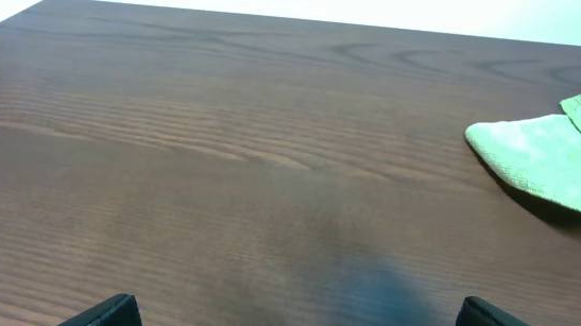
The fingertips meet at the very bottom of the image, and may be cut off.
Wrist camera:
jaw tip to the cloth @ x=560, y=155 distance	355 mm
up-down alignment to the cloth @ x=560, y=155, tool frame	down: 42 mm
